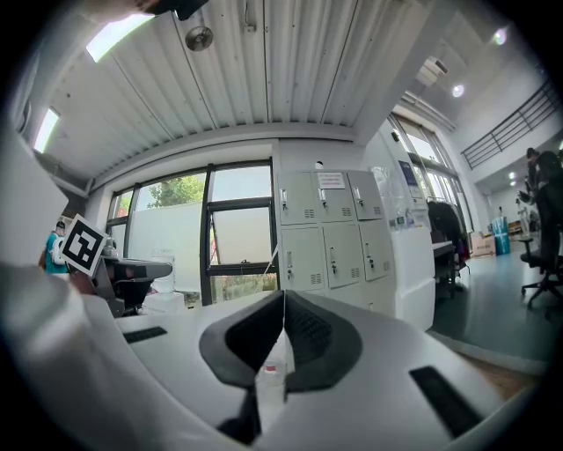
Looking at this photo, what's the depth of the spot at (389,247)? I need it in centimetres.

I'd say 88.5 centimetres.

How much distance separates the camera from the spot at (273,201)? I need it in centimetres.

165.8 centimetres, roughly.

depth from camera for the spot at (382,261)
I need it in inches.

About 33.8 inches.

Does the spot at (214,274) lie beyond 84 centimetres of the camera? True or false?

true

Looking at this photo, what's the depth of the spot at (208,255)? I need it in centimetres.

It's about 150.3 centimetres away.

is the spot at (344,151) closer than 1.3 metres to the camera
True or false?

false

